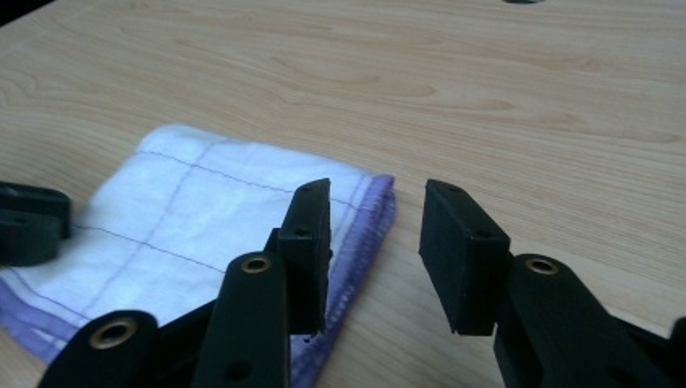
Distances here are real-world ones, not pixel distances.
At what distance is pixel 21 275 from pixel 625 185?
0.289 metres

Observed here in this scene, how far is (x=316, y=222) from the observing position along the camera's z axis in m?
0.079

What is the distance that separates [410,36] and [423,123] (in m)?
0.111

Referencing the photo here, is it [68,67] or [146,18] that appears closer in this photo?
[68,67]

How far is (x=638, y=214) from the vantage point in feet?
0.534

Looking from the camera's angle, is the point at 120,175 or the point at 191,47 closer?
the point at 120,175

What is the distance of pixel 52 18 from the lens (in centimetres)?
42.6

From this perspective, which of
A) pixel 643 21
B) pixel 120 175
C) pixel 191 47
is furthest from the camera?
pixel 191 47

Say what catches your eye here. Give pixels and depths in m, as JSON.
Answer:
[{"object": "cloth", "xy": [201, 219], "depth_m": 0.168}]

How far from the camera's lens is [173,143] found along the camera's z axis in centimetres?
19.3

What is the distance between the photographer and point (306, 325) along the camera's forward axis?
7.8 cm

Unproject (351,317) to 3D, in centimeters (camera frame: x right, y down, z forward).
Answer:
(0.4, 5.3, 14.9)

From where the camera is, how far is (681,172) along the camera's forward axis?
174 millimetres

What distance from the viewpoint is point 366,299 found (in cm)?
15.3

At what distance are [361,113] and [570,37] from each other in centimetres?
17.1

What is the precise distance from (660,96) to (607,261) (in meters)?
0.130

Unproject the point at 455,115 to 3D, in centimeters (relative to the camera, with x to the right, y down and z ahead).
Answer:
(7.1, -4.9, 22.1)

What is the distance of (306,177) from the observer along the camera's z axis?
0.557 ft
